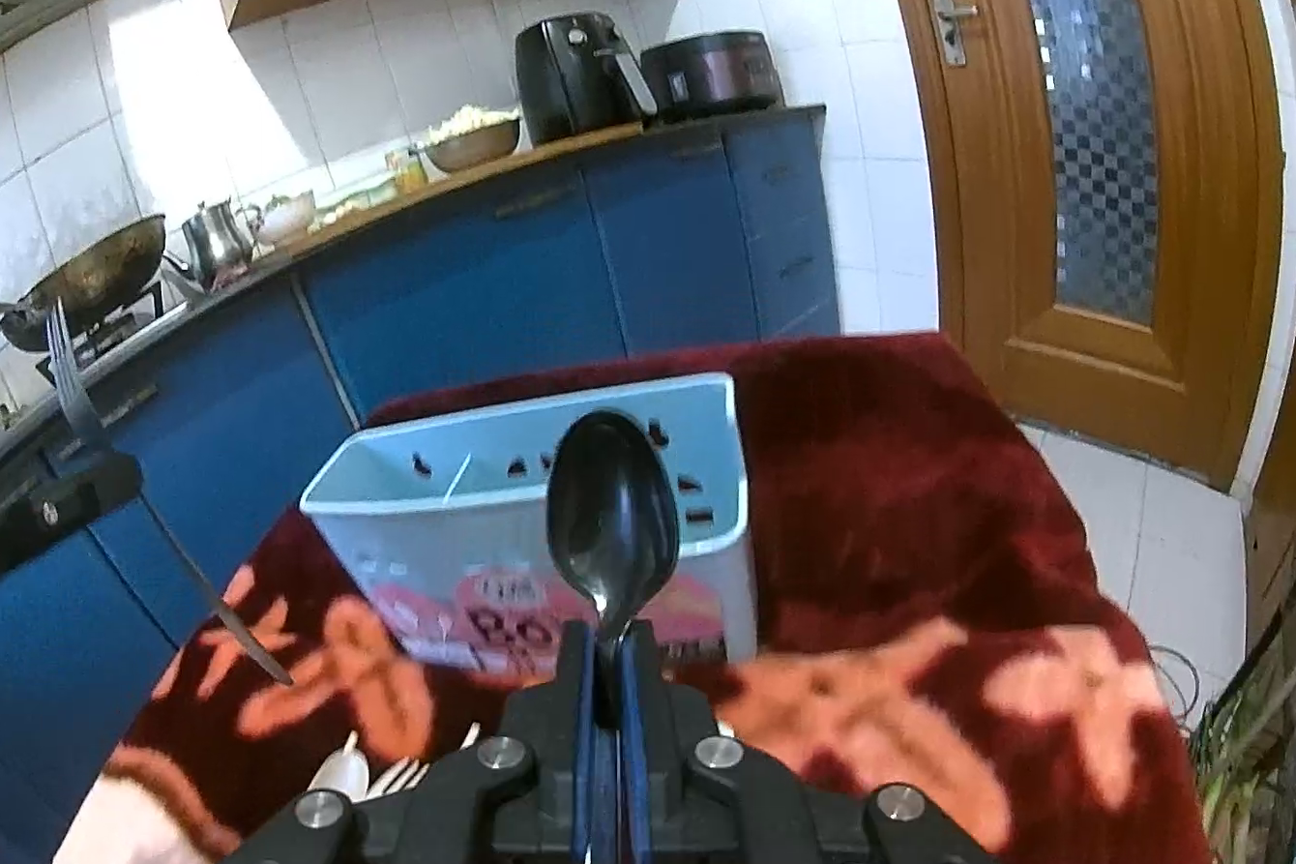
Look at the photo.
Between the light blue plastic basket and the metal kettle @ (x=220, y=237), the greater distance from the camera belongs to the metal kettle.
